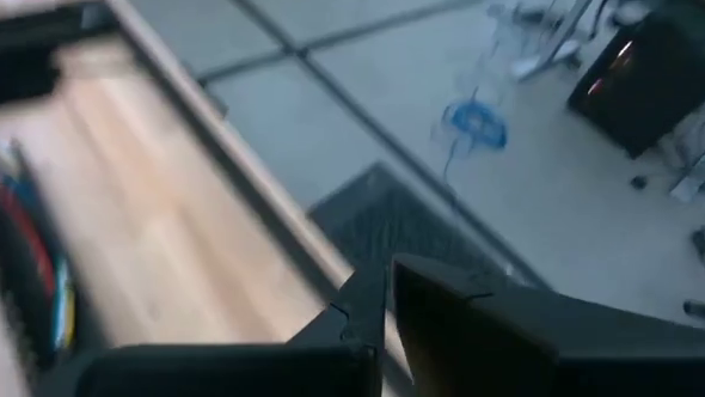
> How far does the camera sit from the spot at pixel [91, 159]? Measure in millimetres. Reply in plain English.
The depth of the spot at pixel [91, 159] is 426 mm.
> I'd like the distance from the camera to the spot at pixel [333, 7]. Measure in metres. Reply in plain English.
The distance between the lens and the spot at pixel [333, 7] is 2.270 m.
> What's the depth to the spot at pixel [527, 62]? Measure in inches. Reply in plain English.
The estimated depth of the spot at pixel [527, 62] from the camera is 88.5 in.
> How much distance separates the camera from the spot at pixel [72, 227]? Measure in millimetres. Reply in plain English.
In this image, the depth of the spot at pixel [72, 227] is roughly 377 mm.
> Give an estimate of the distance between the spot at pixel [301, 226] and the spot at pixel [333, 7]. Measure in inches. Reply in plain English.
The direct distance between the spot at pixel [301, 226] and the spot at pixel [333, 7] works out to 86.0 in.
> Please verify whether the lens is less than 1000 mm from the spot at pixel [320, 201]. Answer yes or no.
No
